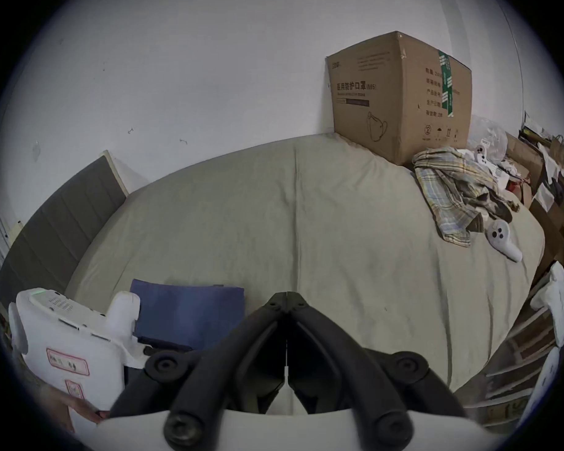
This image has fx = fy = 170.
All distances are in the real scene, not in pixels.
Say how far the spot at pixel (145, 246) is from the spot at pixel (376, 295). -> 22.4 inches.
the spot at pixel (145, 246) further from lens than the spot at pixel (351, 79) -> Nope.
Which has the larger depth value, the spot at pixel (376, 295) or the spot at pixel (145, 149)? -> The spot at pixel (145, 149).
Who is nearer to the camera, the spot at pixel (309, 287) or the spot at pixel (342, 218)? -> The spot at pixel (309, 287).
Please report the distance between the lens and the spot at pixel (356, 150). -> 25.5 inches.
